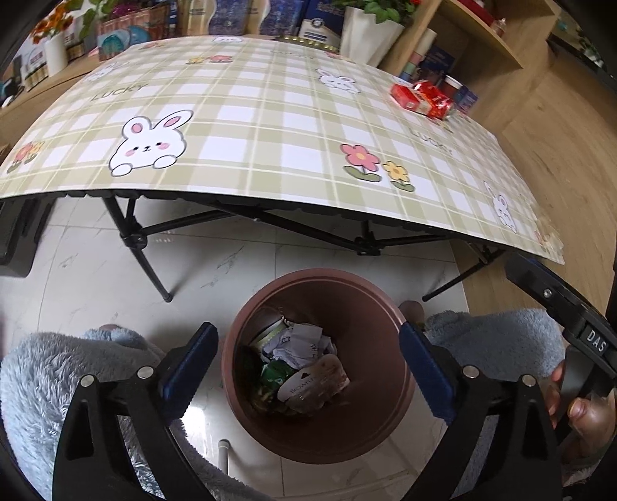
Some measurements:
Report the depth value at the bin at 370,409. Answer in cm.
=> 30.1 cm.
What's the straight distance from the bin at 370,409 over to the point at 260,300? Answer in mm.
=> 240 mm.
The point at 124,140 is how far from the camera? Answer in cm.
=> 14.7 cm.
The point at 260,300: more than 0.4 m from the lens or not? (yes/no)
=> No.
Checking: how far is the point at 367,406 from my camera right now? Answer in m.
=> 0.316 m.
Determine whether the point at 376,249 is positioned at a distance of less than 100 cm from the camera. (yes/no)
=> Yes.
